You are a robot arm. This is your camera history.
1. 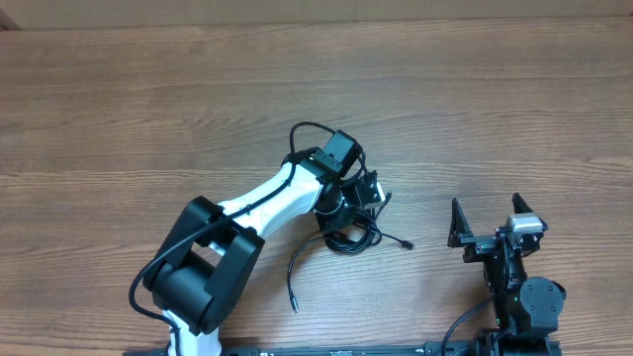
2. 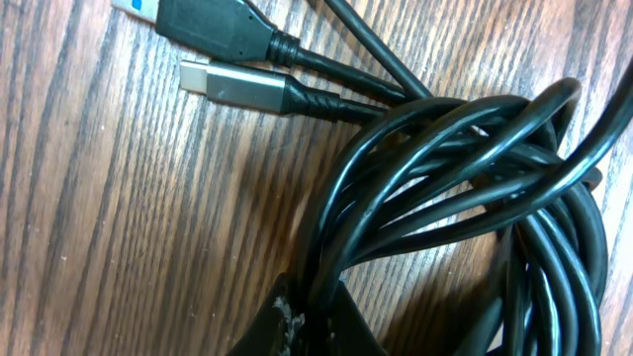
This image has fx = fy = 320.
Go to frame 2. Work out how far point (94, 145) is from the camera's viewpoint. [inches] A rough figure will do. The depth of point (94, 145) is 4 inches.
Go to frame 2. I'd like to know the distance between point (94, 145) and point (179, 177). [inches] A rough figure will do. Straight-line distance, point (94, 145) to point (179, 177): 1 inch.
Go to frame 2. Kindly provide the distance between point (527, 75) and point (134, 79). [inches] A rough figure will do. The real-world distance between point (527, 75) and point (134, 79) is approximately 5 inches.
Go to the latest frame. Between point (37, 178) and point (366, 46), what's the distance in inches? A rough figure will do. The estimated distance from point (366, 46) to point (37, 178) is 4 inches.
